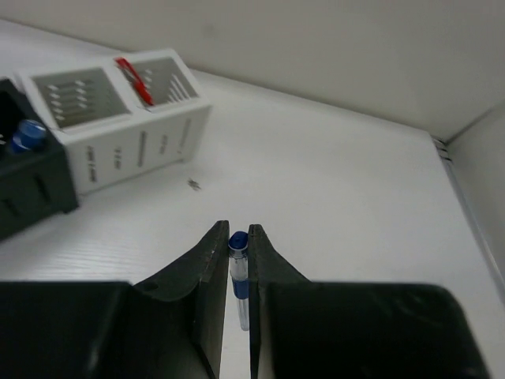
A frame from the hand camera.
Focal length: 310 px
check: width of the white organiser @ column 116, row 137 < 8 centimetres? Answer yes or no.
no
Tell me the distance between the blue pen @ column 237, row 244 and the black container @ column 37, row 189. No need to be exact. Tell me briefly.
approx 27 centimetres
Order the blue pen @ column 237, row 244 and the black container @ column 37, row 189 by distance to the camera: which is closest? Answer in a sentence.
That's the blue pen.
